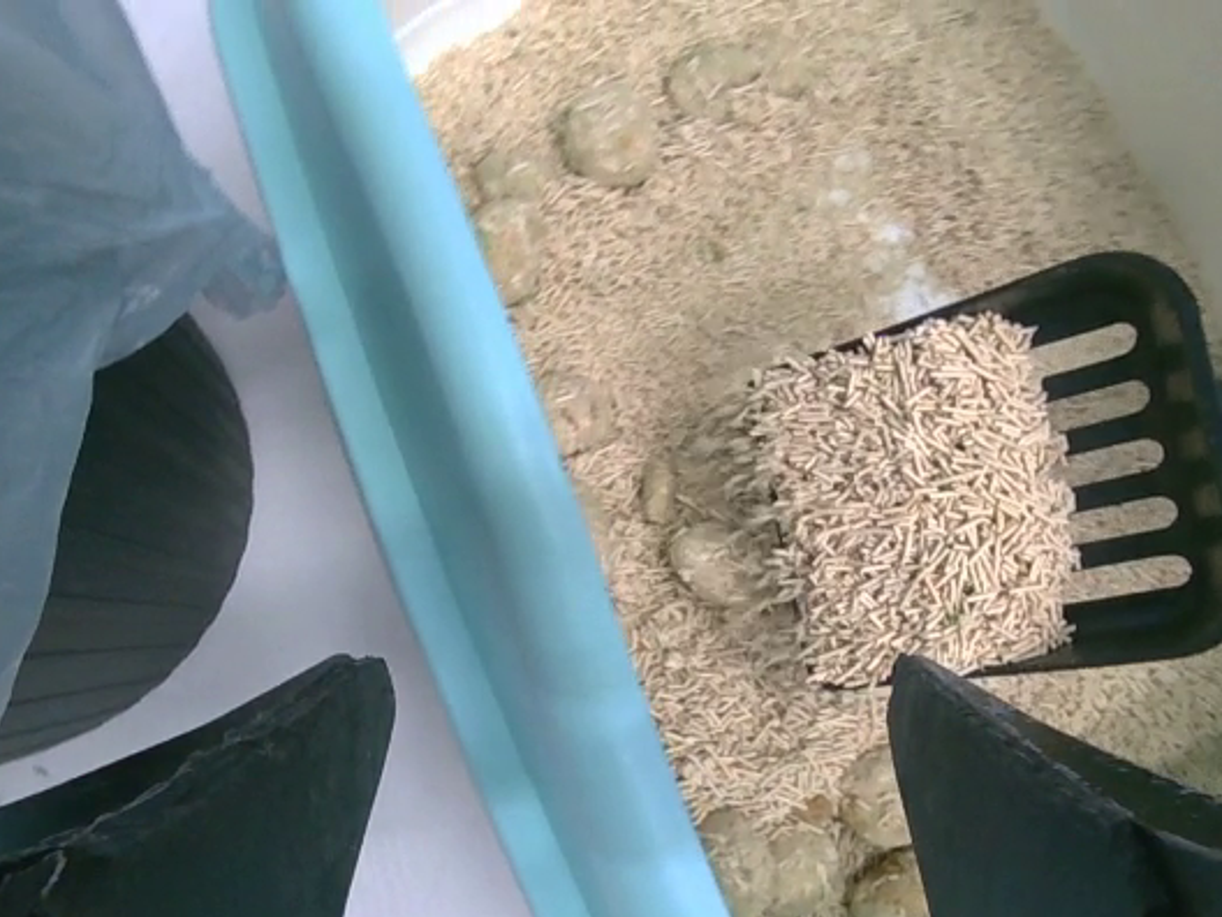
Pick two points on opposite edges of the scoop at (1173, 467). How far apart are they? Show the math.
Physical span ≈ 9.7 cm
Edge pixels: (1114, 253), (1221, 639)
Span in the image = sqrt((1221 - 1114)^2 + (639 - 253)^2) = 401 px
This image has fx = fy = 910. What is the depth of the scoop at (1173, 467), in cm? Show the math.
Distance = focal length * physical span / span in the image = 910 * 9.7 / 401 = 22.0 cm
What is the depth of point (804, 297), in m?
0.323
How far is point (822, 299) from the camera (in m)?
0.325
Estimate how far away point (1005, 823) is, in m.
0.101
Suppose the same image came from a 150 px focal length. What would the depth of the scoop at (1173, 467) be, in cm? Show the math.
Distance = focal length * physical span / span in the image = 150 * 9.7 / 401 = 3.6 cm
